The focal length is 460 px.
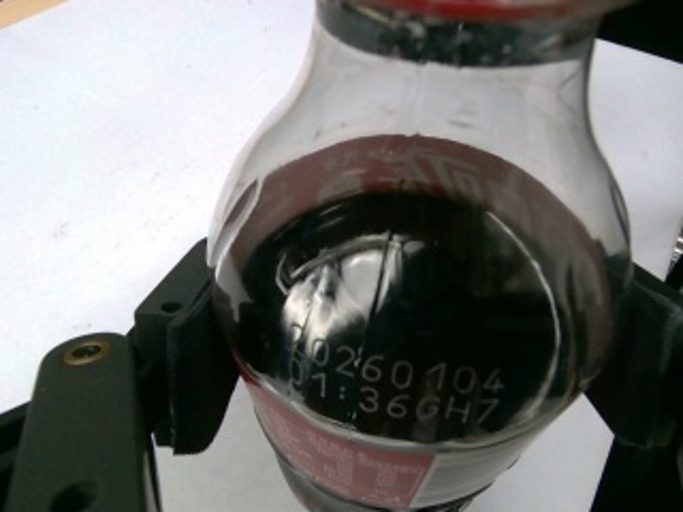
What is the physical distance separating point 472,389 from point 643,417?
0.037 metres

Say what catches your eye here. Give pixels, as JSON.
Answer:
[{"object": "small clear plastic cola bottle", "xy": [413, 321]}]

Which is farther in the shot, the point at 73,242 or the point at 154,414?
the point at 73,242

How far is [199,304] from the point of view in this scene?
0.267ft

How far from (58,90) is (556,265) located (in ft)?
1.208

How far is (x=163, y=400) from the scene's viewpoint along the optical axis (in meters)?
0.079

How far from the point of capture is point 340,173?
2.61 inches

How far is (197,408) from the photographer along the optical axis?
80mm

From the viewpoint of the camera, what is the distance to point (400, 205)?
0.063 m

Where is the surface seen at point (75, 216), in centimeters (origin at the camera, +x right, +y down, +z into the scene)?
(-14.5, -2.2, 25.9)

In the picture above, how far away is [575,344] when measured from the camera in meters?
0.068

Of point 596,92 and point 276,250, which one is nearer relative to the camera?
point 276,250

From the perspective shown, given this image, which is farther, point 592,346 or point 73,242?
point 73,242

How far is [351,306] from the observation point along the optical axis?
0.212 feet

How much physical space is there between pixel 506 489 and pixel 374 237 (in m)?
0.155

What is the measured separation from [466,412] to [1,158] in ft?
1.065

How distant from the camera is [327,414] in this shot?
6.8cm

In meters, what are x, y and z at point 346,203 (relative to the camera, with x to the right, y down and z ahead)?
(0.001, -0.007, 0.066)
